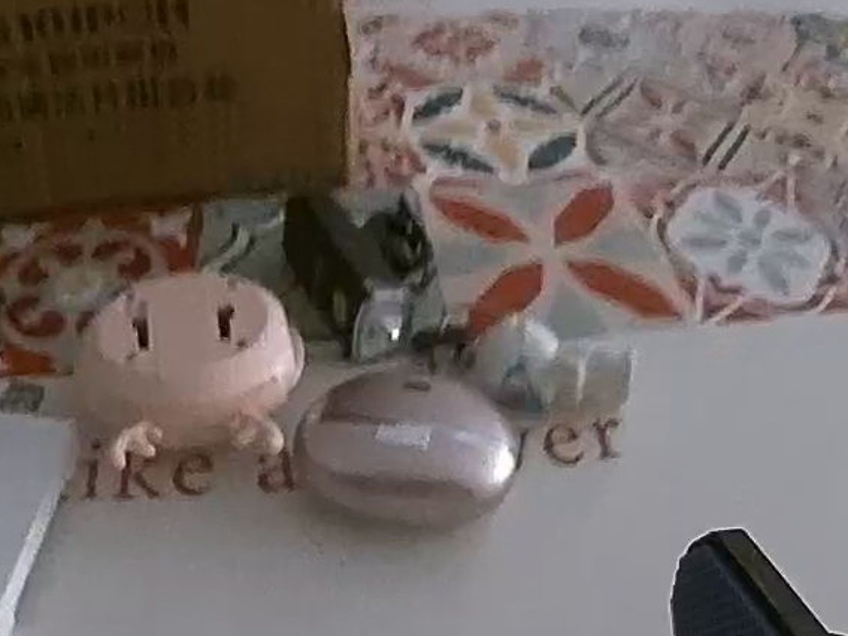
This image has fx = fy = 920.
If the patterned runner at x=800, y=161 were moved slightly rightward in the frame, would it get farther from the pink round gadget at x=191, y=363 in the image?
1) no
2) yes
Answer:
2
If the image were flipped only top to bottom, which side of the patterned runner at x=800, y=161 would the pink round gadget at x=191, y=363 be on, left or right?
1) right
2) left
Answer:
2
Would a student be correct in claiming the camera is closer to the pink round gadget at x=191, y=363 than to the patterned runner at x=800, y=161?
1) no
2) yes
Answer:
2
